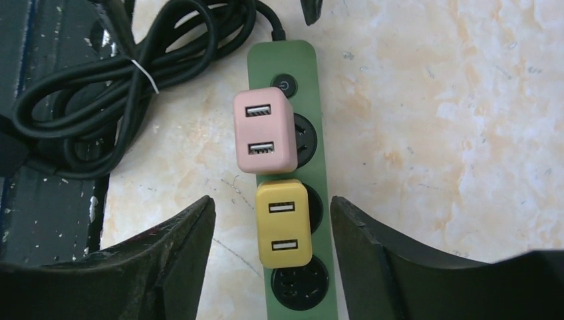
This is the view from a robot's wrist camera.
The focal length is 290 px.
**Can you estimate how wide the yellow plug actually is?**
I'd put it at 1.0 inches.

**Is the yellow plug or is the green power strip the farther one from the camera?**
The green power strip lies farther out.

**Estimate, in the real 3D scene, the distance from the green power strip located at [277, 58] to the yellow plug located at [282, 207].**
They're about 4.0 inches apart.

